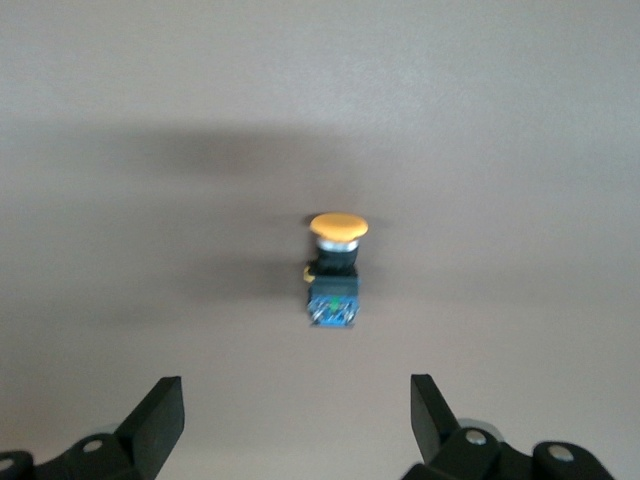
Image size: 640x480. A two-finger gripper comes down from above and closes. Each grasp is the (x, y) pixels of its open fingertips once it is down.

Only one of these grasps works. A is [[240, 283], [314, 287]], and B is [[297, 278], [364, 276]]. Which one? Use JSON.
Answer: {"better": "B", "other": "finger_hits_object"}

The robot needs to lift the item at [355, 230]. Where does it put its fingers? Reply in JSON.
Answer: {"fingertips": [[291, 263], [371, 269]]}

